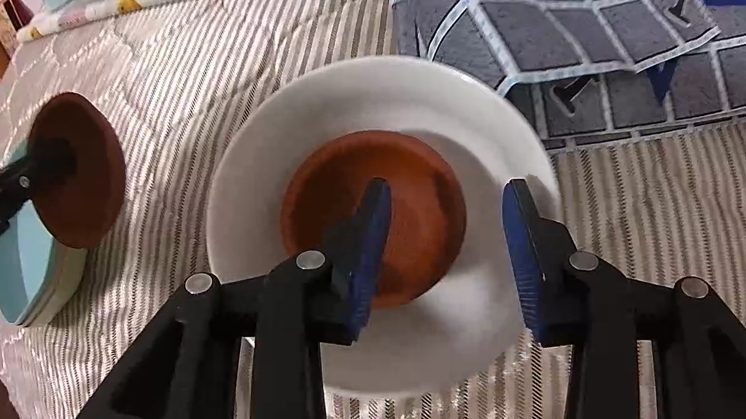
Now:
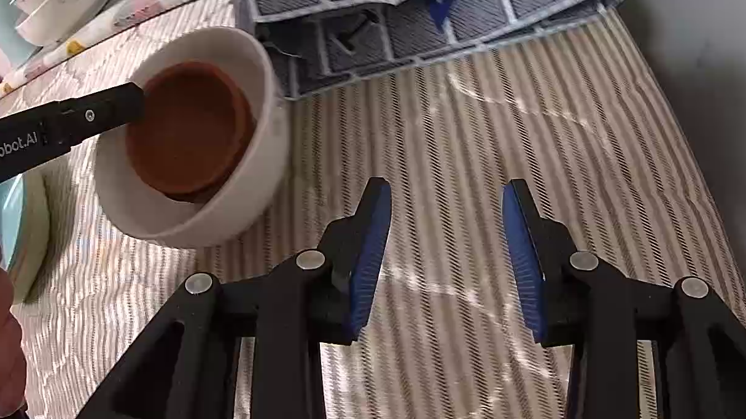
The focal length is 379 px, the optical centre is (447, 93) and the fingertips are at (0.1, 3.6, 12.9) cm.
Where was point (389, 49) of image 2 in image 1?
[609, 117]
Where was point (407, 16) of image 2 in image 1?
[628, 81]
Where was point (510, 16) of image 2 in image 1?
[724, 104]
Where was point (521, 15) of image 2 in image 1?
[734, 104]
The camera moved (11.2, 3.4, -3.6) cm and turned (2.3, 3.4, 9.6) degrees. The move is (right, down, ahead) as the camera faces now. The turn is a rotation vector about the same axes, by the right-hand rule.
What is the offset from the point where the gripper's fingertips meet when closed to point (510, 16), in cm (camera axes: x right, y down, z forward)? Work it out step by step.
Same point in image 1: (724, 104)
Lens distortion: too large to triangulate
Depth by eye: about 22.5 cm
Right of the camera = (x - centre x) * depth / focal length = (510 - 447) * 22.5 / 379 = 3.7 cm
Down from the camera = (y - centre y) * depth / focal length = (16 - 93) * 22.5 / 379 = -4.6 cm
From the fingertips = (right, down, depth) - fingertips = (3.7, -4.6, 22.5) - (0.1, 3.6, 12.9) = (3.6, -8.2, 9.6) cm
Between the fingers? no
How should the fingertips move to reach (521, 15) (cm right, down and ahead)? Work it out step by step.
Same point in image 1: (734, 104)
Lens distortion: too large to triangulate
Depth by eye: about 22.1 cm
Right of the camera: about 4.4 cm
Down from the camera: about -4.7 cm
From the fingertips = (right, down, depth) - fingertips = (4.4, -4.7, 22.1) - (0.1, 3.6, 12.9) = (4.3, -8.3, 9.2) cm
Between the fingers? no
